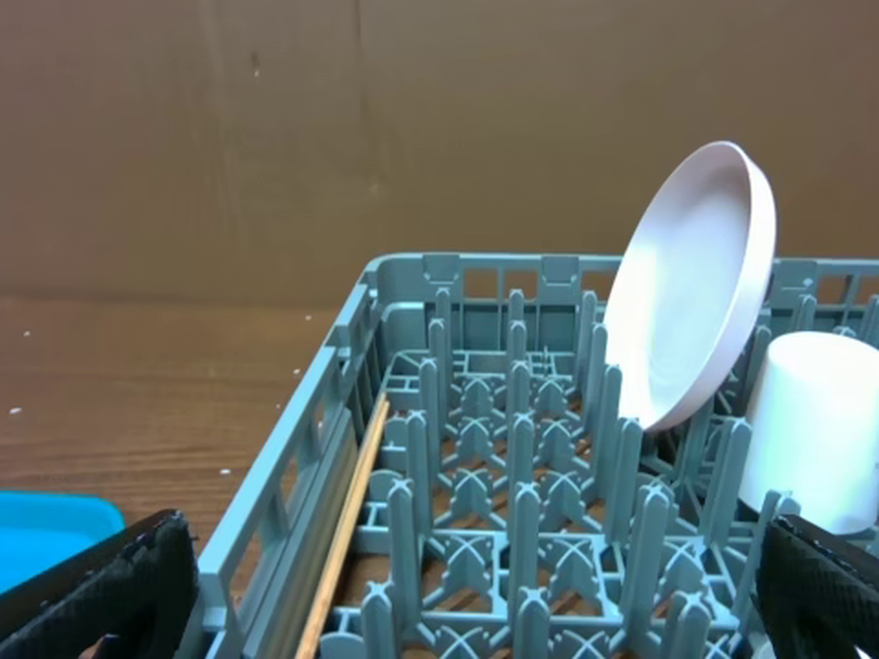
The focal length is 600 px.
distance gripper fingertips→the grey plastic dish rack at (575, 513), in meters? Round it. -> 0.28
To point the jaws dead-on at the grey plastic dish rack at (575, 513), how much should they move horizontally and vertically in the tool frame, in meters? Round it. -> right: 0.06 and down: 0.18
